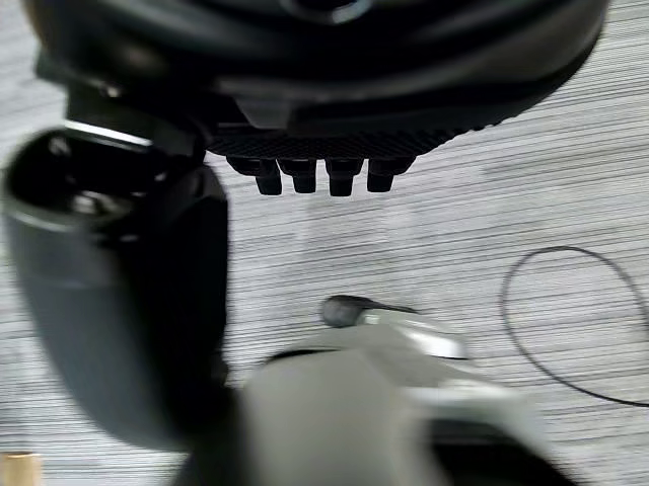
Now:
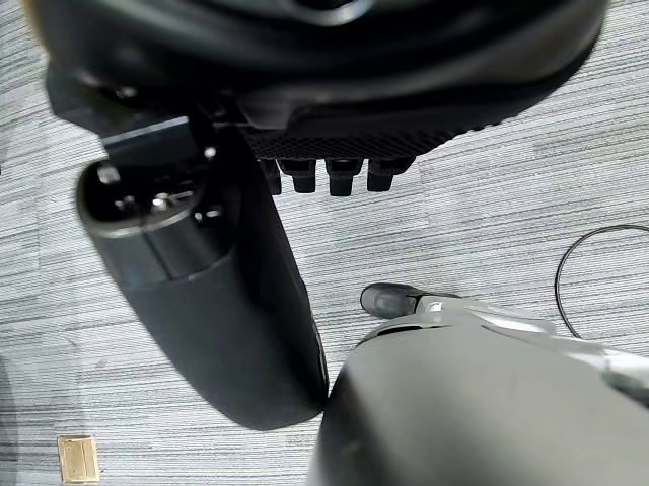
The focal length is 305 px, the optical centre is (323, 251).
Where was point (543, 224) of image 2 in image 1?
[491, 243]
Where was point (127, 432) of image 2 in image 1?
[71, 449]
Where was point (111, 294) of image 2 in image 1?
hidden
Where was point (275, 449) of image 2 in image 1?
hidden
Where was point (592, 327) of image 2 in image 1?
[536, 342]
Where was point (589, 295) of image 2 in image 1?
[532, 310]
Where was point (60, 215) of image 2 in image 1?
hidden
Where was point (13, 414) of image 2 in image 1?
out of view
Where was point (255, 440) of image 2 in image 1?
hidden
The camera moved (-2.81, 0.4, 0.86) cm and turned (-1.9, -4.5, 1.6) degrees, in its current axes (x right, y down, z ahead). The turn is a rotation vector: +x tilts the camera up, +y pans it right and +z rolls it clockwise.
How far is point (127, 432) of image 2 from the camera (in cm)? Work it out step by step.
Match in image 1: (71, 449)
Lens distortion: small
Corrected for the turn = (71, 449) rotated by (1.9, 4.5, -1.6) degrees = (118, 430)
Parallax in x = 118 − 127 = -9 px, too small to triangulate
Estimated depth ≈ 70.5 cm
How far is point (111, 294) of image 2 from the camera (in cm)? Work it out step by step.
Match in image 1: hidden, so can't triangulate
Estimated depth ≈ 73.2 cm
